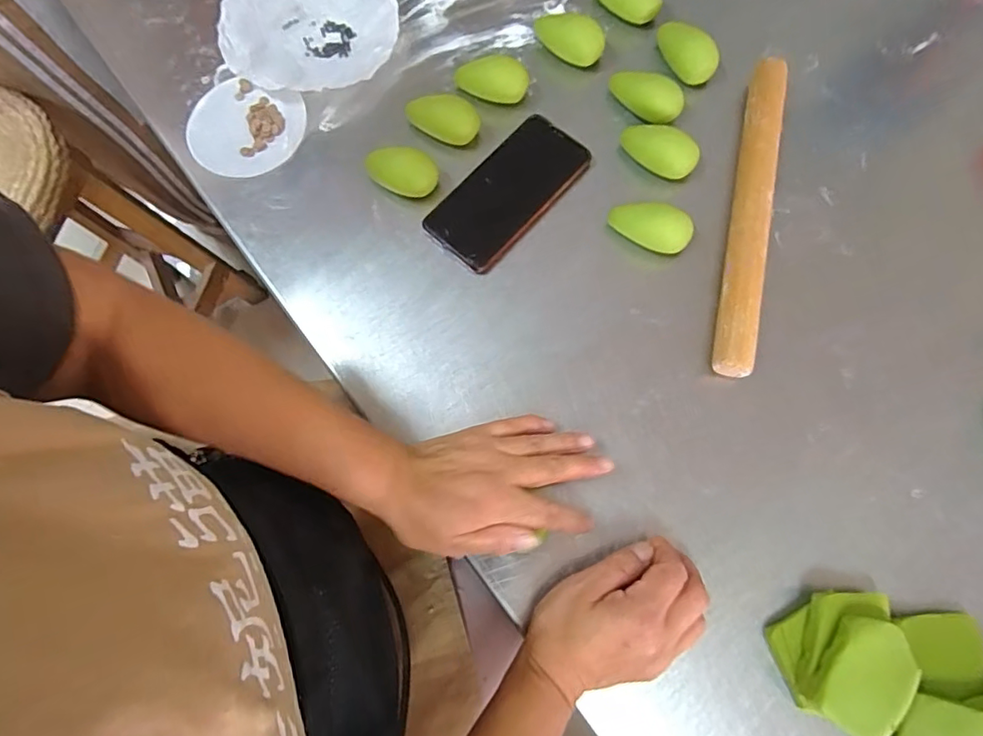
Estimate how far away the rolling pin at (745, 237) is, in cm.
47.3
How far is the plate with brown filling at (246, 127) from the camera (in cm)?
52.9
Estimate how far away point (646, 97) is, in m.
0.498
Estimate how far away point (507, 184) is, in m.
0.490
